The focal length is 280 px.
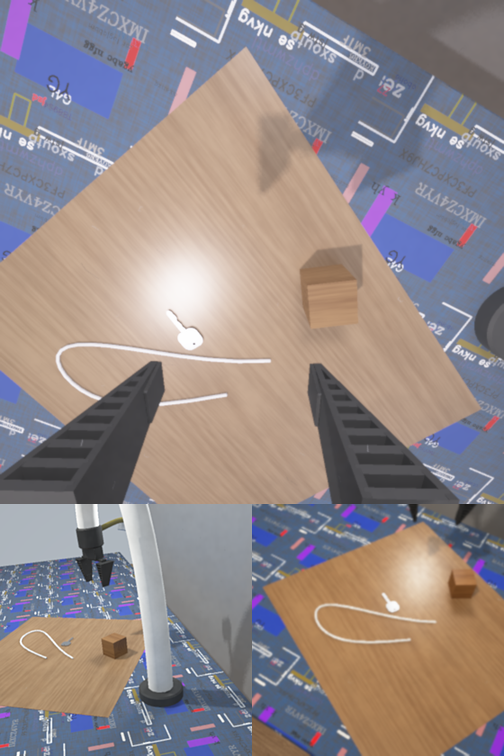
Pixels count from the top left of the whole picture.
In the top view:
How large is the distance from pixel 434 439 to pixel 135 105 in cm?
52.0

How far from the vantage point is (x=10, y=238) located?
289 millimetres

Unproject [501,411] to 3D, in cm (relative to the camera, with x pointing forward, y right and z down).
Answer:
(34.7, 31.0, 19.9)

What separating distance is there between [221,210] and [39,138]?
182 mm

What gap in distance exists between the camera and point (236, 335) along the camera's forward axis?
12.52 inches

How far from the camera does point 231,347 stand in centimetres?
32.3

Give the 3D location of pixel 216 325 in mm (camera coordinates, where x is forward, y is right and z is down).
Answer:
(315, -40, 84)

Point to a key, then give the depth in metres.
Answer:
(186, 333), 0.314 metres

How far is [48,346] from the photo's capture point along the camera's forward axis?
0.323 meters

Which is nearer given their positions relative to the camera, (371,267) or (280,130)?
(280,130)

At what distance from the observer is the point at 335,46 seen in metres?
0.241

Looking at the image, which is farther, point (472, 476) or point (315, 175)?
point (472, 476)

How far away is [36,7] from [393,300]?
430 mm

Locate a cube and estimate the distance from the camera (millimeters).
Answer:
(329, 296), 256 millimeters

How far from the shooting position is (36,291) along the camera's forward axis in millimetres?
304

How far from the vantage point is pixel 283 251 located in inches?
11.44

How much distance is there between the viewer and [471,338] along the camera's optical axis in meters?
0.318

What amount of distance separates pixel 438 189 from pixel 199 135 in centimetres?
23.6

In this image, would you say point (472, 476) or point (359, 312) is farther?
point (472, 476)
